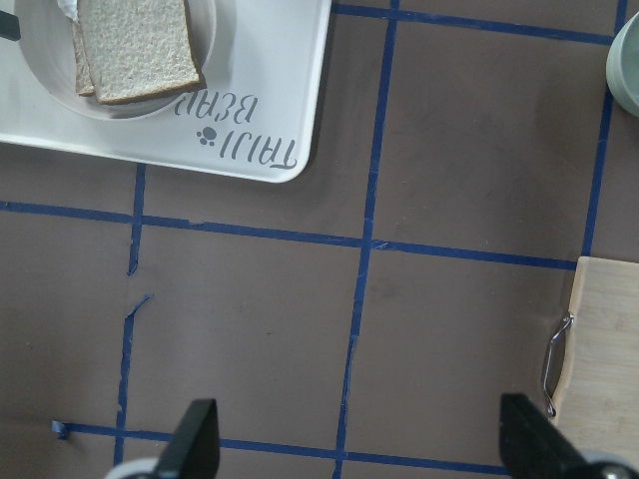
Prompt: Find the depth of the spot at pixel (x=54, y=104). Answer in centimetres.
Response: 47.9 centimetres

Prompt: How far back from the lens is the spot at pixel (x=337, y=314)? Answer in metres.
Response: 0.498 metres

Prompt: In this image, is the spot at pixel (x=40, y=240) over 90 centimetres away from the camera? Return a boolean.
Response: false

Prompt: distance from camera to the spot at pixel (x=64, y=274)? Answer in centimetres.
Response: 48.8 centimetres

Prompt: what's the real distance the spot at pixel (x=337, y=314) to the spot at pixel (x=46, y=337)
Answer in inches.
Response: 12.3 inches

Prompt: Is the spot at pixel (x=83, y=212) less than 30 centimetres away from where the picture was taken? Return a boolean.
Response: false

